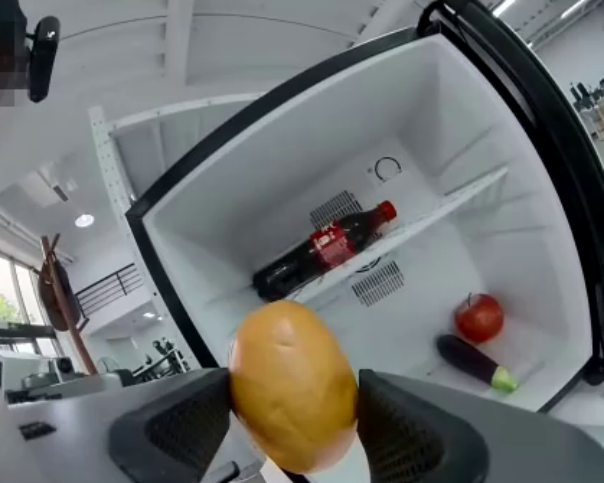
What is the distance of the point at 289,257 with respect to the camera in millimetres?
331

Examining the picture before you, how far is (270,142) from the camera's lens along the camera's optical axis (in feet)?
0.690

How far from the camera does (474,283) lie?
33.6 cm

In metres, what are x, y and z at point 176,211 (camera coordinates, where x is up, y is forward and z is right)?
(0.034, 0.213, -0.134)

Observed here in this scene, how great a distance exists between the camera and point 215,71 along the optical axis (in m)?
1.543

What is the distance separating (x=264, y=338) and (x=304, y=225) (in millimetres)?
299

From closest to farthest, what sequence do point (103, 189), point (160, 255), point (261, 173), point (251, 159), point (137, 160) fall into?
point (160, 255), point (251, 159), point (261, 173), point (137, 160), point (103, 189)

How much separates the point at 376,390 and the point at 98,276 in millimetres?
6955

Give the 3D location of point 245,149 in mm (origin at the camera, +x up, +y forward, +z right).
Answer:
(89, 200, -53)

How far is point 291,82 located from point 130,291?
6.501 metres

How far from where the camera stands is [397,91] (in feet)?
0.736

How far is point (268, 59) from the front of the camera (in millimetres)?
1769

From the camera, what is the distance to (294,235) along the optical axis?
0.385 metres

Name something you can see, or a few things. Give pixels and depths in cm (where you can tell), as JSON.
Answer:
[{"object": "orange fruit", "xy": [294, 384], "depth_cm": 8.7}, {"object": "dark eggplant", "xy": [474, 365], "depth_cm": 23.9}, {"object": "open black fridge", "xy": [408, 196], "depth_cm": 35.8}, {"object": "fridge door", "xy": [558, 167]}, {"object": "cola bottle", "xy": [325, 248], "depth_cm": 30.1}, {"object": "red apple", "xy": [479, 319], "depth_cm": 27.7}]

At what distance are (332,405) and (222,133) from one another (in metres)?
0.224

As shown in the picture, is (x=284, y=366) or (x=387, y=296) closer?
(x=284, y=366)

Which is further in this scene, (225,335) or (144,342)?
(144,342)

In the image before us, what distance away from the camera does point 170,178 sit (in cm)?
19.3
